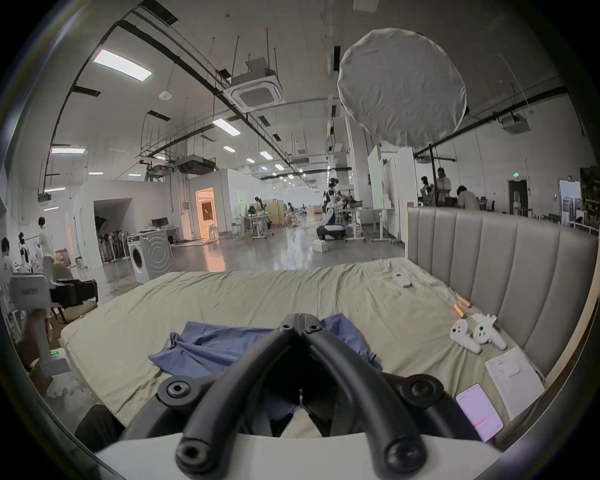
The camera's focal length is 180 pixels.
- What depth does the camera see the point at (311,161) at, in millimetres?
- 7564 mm
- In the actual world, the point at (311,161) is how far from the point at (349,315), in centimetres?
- 798.0 cm
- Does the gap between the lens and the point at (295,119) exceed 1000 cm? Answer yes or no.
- no
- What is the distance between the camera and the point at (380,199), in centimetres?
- 365.5 cm
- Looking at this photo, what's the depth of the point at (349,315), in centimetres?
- 59.3 cm
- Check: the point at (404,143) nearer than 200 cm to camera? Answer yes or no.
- yes
